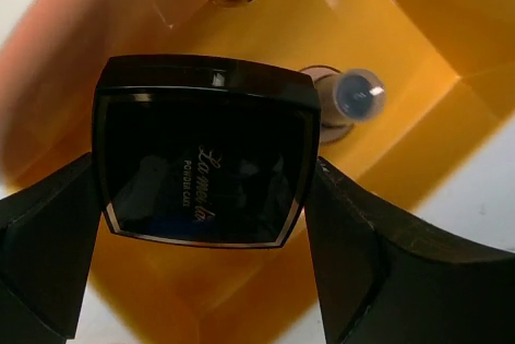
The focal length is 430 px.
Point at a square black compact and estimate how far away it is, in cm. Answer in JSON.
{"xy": [205, 162], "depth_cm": 13.0}
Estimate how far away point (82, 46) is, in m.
0.11
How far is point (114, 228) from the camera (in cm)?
15.2
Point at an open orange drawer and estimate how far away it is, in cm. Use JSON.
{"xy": [445, 14], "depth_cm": 22.6}
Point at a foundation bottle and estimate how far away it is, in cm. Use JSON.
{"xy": [342, 99], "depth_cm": 14.9}
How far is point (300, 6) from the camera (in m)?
0.25
